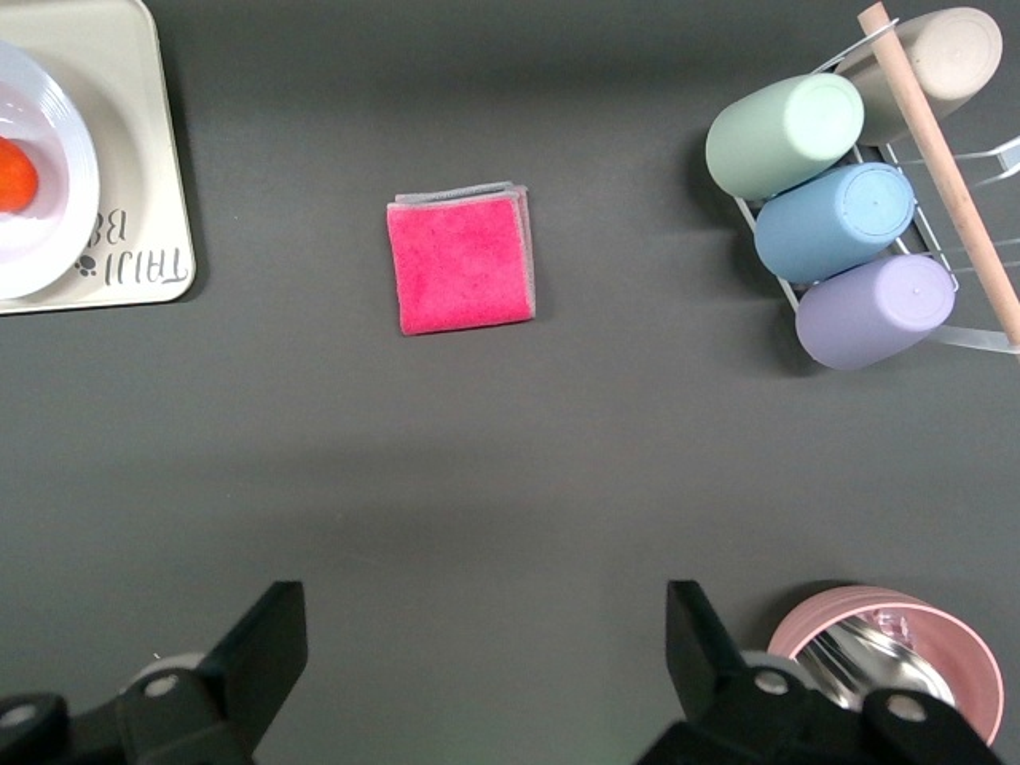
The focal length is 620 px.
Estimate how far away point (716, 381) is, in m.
0.567
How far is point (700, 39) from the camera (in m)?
0.515
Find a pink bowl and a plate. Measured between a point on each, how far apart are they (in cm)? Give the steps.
Pink bowl: pixel (966, 666), depth ~ 53.7 cm
Plate: pixel (56, 222), depth ~ 55.4 cm
Difference across the image ~ 90.4 cm
Depth difference = 55.4 - 53.7 = 1.7 cm
Total distance = sqrt(difference across the image**2 + depth difference**2) = sqrt(90.4**2 + 1.7**2) = 90.4 cm
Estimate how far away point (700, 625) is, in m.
0.125
